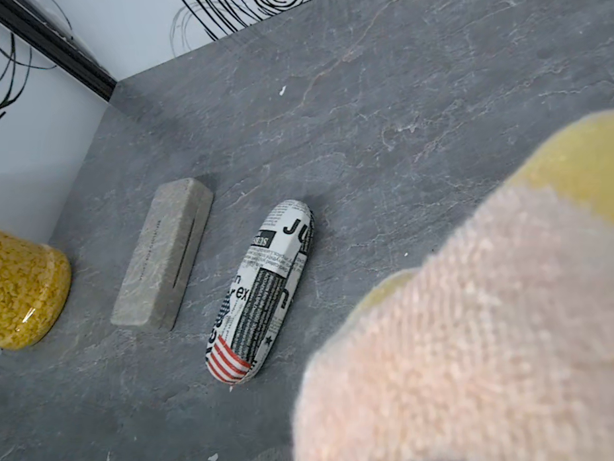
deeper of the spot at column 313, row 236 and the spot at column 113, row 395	the spot at column 113, row 395
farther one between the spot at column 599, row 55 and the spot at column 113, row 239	the spot at column 113, row 239
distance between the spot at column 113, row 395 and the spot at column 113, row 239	21.6 centimeters
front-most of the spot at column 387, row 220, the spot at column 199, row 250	the spot at column 387, row 220
